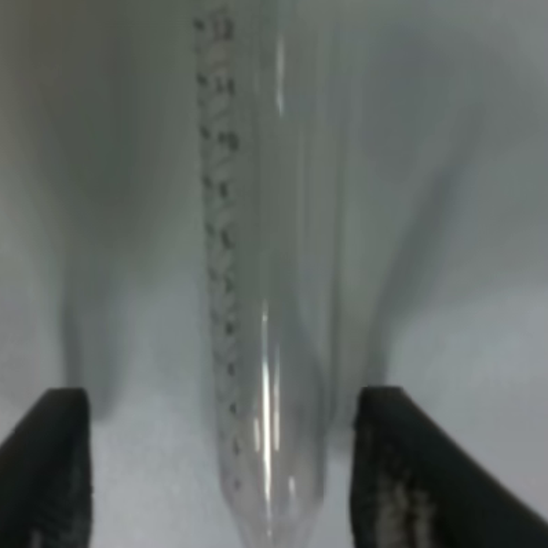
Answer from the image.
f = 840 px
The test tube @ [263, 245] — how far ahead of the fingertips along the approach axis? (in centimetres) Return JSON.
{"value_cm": 0.7}
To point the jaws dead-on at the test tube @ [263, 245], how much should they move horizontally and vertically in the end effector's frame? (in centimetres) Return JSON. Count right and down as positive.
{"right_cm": 0.7, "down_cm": -2.7}
